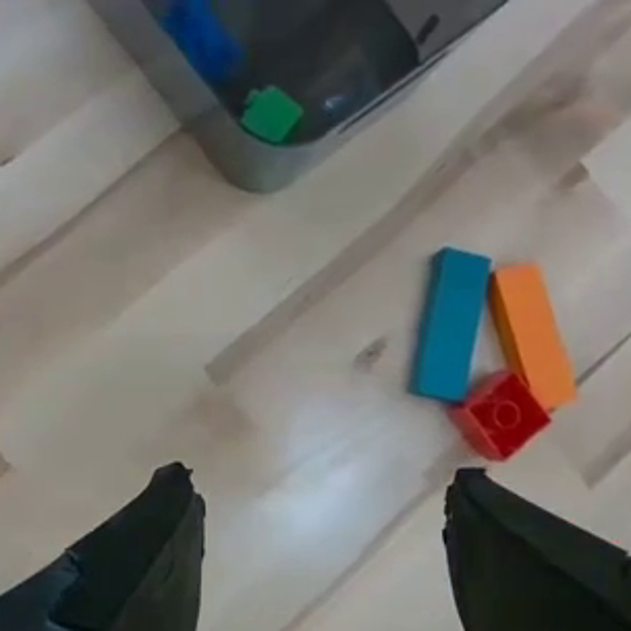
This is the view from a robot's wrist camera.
<question>If I push the red block seen at (x=501, y=416) from its left side, will it move toward the centre or away from the centre of the photo?</question>
<answer>away from the centre</answer>
<question>If the robot shifts sideways to the camera's left, does it go toward or away from the orange block seen at (x=519, y=299)?</question>
<answer>away from</answer>
<question>If the image is given a quarter turn clockwise, would the green block seen at (x=270, y=117) end up above or below the orange block seen at (x=519, y=299)?</question>
<answer>above</answer>
<question>If a horizontal line sweeps down the photo from its top edge, which would it touch first, the red block seen at (x=501, y=416) or the green block seen at (x=270, y=117)?</question>
<answer>the green block</answer>
<question>Suppose the image is rotated so its right edge becomes the top edge. Would the green block seen at (x=270, y=117) be above or below the red block seen at (x=501, y=416)?</question>
<answer>below</answer>
